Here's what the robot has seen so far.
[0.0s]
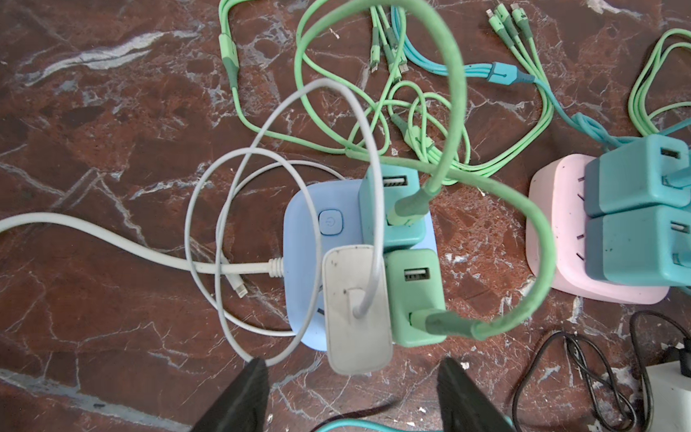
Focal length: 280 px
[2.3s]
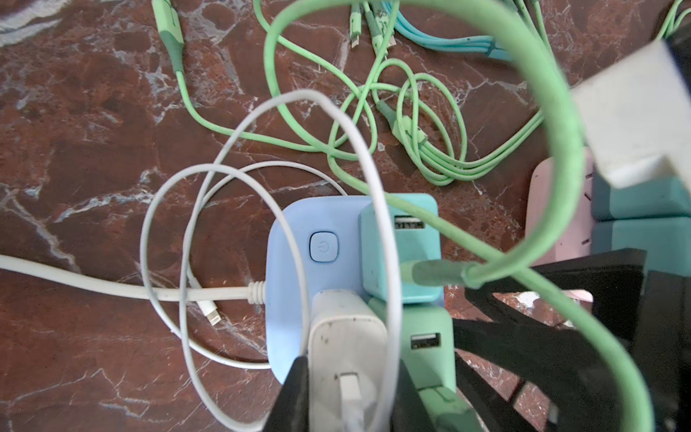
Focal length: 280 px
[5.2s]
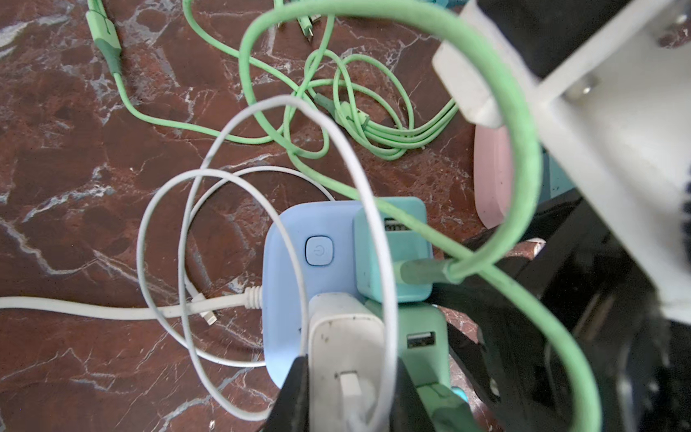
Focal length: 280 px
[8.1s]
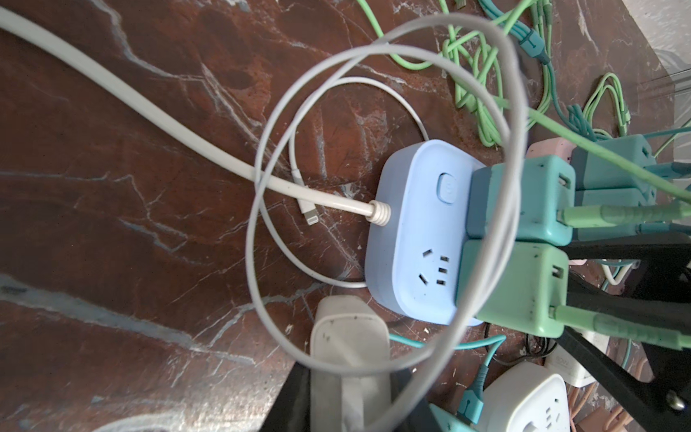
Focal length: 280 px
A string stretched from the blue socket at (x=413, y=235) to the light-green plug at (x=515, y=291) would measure 56 millimetres.
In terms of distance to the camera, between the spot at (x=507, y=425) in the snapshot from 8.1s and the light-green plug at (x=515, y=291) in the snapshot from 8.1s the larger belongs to the spot at (x=507, y=425) in the snapshot from 8.1s.
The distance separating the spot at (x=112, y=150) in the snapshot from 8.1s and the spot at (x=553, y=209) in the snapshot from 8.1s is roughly 195 millimetres.
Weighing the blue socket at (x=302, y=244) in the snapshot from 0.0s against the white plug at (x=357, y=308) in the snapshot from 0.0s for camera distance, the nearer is the white plug.
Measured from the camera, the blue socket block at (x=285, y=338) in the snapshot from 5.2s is 145 millimetres away.
